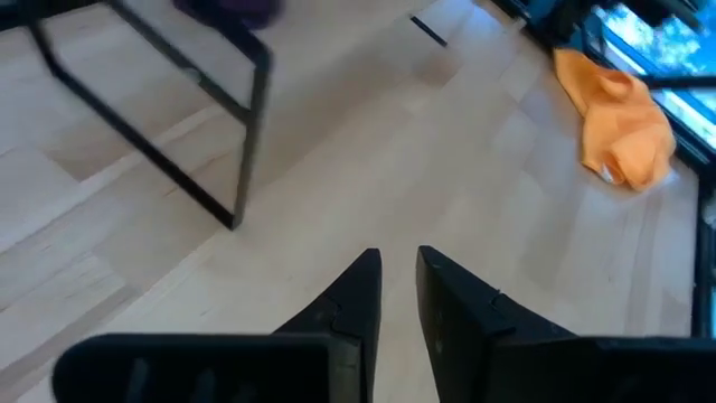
**distance camera the spot at x=176, y=124
I need it in centimetres.**
31.5

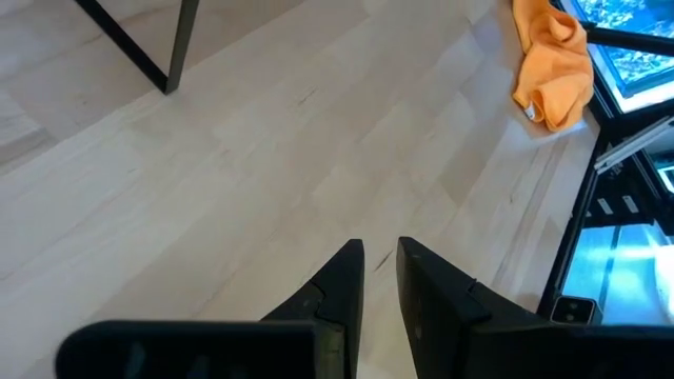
**distance camera the spot at x=423, y=326
I need it in centimetres.**
7.4

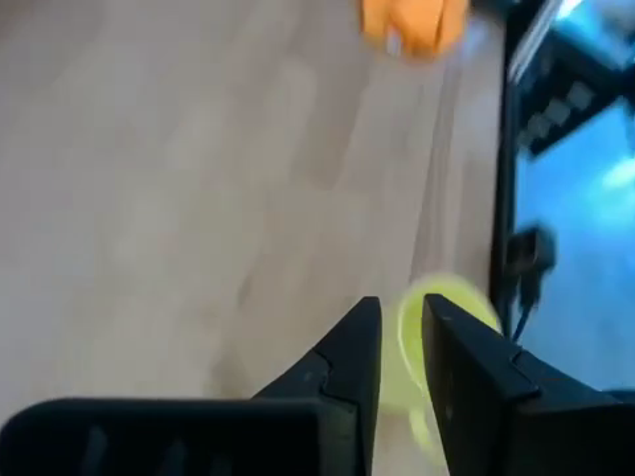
**distance camera the spot at x=495, y=344
I need it in centimetres.**
7.4

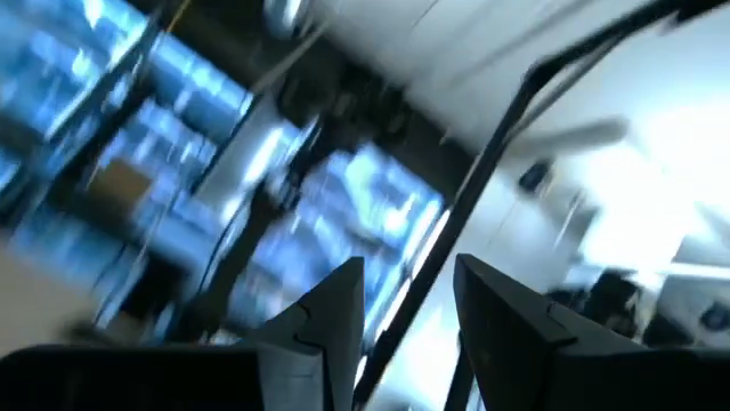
**distance camera the spot at x=629, y=166
I need it in centimetres.**
110.7

